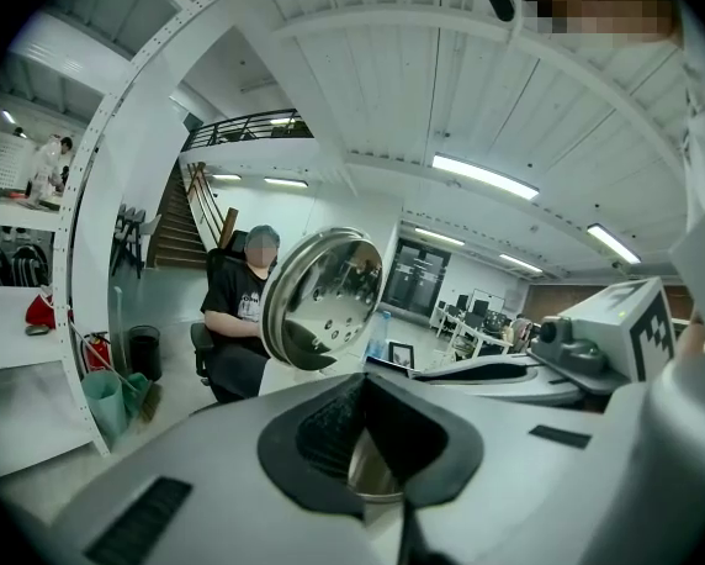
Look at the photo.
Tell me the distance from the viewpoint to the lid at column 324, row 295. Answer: 0.13 metres
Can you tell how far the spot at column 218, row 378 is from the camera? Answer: 0.66 metres
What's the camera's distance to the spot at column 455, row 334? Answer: 3.49 metres
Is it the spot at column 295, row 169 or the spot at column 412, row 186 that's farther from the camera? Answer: the spot at column 295, row 169
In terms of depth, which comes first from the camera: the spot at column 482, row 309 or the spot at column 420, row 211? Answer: the spot at column 482, row 309
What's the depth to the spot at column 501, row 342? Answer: 2.24 metres
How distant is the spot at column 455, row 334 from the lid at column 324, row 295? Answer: 4.15 metres
